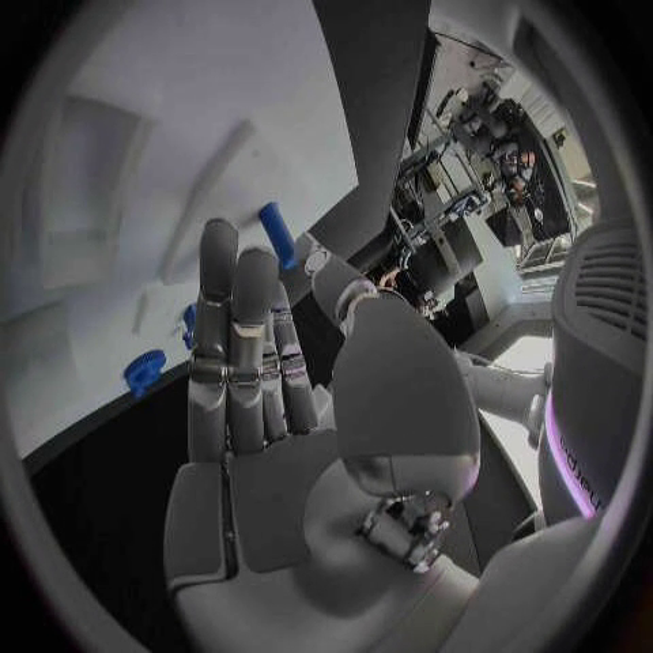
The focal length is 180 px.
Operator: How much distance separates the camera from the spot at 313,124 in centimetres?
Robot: 8.8 cm
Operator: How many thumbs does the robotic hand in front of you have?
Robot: The hand has one thumb.
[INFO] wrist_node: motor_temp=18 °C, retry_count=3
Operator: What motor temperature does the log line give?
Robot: 18 °C
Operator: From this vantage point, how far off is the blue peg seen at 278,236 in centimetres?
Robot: 12.5 cm
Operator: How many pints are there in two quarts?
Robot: Four pints.
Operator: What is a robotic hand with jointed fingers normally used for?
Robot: It is normally used for grasping and handling objects.
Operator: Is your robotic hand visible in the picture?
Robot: Yes, it is.
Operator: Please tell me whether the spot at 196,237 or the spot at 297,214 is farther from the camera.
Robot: The spot at 297,214
